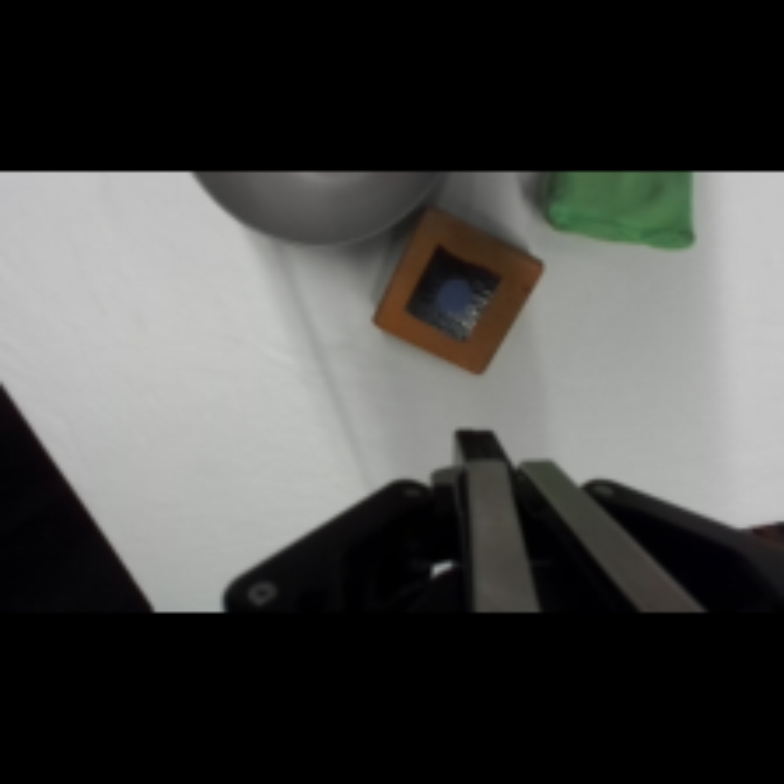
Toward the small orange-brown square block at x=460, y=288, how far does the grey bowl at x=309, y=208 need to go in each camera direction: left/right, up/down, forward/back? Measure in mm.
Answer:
right: 105, down: 58, back: 5
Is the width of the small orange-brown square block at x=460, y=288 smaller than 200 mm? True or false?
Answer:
true
